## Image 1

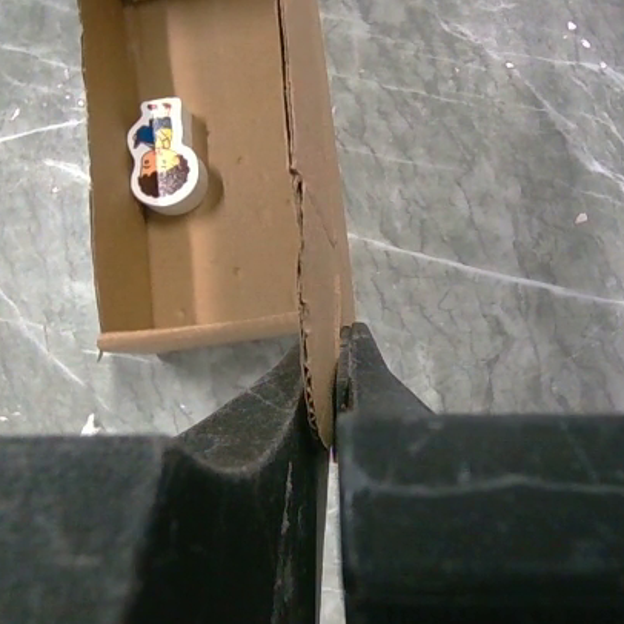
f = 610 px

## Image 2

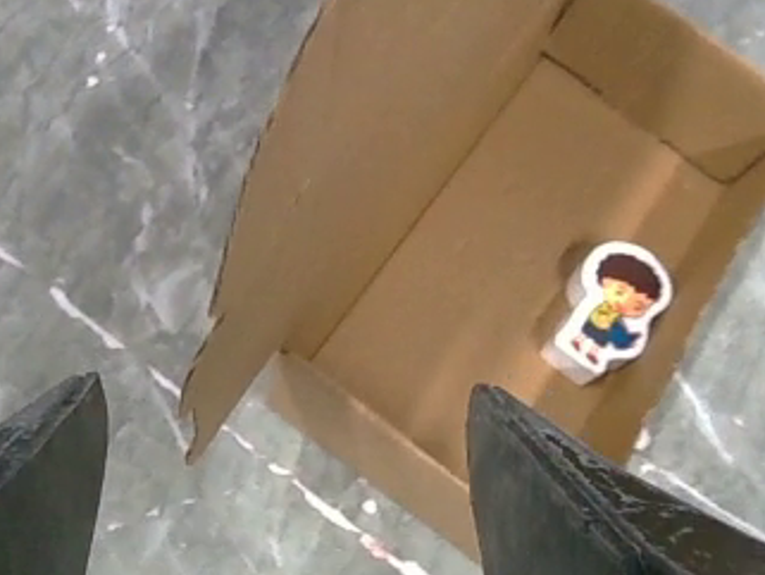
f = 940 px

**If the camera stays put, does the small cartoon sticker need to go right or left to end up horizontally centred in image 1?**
Right.

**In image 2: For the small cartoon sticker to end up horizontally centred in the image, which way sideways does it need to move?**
Left.

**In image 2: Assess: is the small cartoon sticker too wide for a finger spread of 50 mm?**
No.

